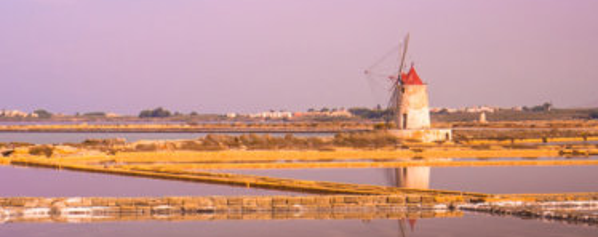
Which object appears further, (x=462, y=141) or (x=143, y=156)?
(x=462, y=141)

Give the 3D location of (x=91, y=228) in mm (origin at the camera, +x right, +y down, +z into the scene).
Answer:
(-3950, 2089, 18476)

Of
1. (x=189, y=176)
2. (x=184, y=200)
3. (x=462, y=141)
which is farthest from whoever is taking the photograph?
(x=462, y=141)

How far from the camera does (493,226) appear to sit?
717 inches

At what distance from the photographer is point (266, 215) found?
66.2ft

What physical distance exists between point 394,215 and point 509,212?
2.44m

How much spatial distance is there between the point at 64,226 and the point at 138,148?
1279 inches

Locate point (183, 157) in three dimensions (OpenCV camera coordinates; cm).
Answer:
(-499, 169, 4158)

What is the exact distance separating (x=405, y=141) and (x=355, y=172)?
19.9m

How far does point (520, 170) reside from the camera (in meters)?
34.3

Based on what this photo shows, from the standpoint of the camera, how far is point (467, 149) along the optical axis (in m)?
47.2

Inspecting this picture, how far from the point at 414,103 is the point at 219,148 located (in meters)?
11.1

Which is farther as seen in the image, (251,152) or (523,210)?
(251,152)

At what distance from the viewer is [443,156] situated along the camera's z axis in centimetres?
4182

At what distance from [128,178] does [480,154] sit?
1847 cm

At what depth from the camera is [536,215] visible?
19779 mm

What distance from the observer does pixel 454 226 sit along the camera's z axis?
18.2 meters

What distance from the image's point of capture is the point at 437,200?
21554 millimetres

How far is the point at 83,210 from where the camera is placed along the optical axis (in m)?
20.7

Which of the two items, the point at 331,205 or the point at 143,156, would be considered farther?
the point at 143,156

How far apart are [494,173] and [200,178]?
10.3 meters

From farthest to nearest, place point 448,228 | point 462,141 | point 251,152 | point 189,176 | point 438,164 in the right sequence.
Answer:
point 462,141 → point 251,152 → point 438,164 → point 189,176 → point 448,228

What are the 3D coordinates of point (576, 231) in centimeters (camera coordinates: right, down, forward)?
(509, 207, 1760)
